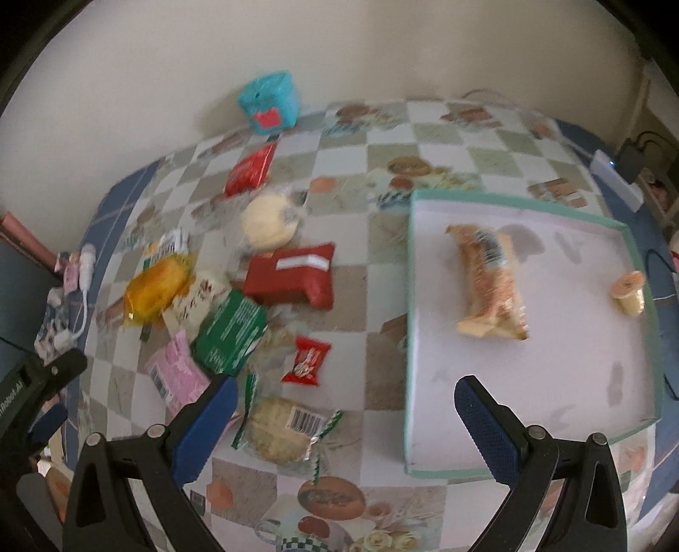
The small red sachet at pixel (306, 361) or the long orange biscuit pack at pixel (488, 280): which one is farther away from the camera?
the small red sachet
Which is nearest the camera out of pixel (514, 397) and pixel (190, 130)?
pixel (514, 397)
Estimate depth: pixel (246, 268). Answer in inches.
10.0 in
How far into the scene is the red box at pixel (293, 276), counting from the camera (inches)?
8.2 in
Tell me which of the green pack at pixel (231, 336) and the round cracker pack at pixel (280, 431) is more distant from the lens.
the green pack
How far apart, point to point, are the green pack at pixel (231, 336) and the long orange biscuit pack at pixel (488, 280) (inches)?
7.9 in
